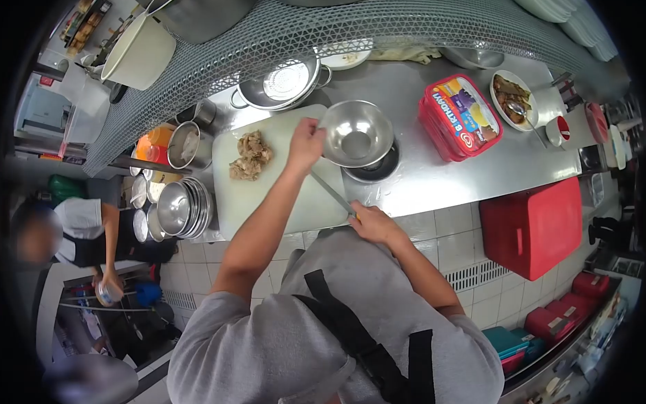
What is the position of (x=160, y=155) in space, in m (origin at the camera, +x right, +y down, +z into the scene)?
(-0.569, -0.161, 0.570)

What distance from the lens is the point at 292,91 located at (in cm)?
54.6

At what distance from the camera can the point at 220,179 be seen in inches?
23.52

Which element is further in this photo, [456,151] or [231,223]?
[231,223]

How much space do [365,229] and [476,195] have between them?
1.248ft

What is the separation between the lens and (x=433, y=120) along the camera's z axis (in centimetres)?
45.7

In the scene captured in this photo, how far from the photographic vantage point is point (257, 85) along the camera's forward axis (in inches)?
21.80

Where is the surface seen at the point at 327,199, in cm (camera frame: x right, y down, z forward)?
(1.2, -0.7, 56.4)

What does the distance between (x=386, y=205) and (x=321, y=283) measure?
354 millimetres

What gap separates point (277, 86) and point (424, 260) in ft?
1.958

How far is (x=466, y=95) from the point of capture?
39.0 cm

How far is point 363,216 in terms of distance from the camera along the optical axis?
0.449 meters

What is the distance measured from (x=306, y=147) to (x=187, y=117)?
1.908 feet

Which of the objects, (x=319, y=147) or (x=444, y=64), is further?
(x=444, y=64)

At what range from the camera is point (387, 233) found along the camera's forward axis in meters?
0.405

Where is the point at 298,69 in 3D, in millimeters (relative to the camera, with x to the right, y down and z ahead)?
(-72, -386, 533)

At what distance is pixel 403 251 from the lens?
385 mm

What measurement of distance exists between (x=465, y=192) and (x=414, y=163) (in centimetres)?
18.2

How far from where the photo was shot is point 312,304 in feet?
0.732

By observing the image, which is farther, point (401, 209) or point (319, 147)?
point (401, 209)

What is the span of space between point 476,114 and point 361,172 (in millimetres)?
341
